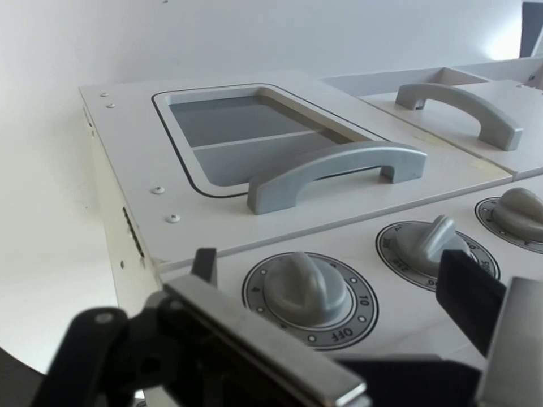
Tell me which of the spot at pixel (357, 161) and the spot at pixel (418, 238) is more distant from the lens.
The spot at pixel (357, 161) is further.
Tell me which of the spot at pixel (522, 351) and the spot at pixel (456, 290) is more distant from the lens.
The spot at pixel (456, 290) is further.
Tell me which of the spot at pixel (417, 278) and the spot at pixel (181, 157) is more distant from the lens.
The spot at pixel (181, 157) is further.
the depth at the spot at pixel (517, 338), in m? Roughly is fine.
Looks like 0.09 m.
